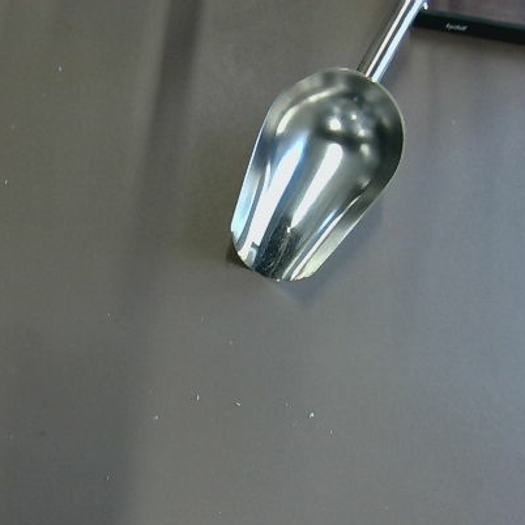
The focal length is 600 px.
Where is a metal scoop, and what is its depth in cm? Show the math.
Position in the image: (328, 149)
Edge pixels: (270, 108), (398, 161)
Span in the image = sqrt((398 - 270)^2 + (161 - 108)^2) = 139 px
True span: about 9.5 cm
Distance = focal length * true span / span in the image = 600 * 9.5 / 139 = 41.0 cm
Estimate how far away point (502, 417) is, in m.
0.43
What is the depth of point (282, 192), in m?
0.42
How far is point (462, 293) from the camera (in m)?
0.44
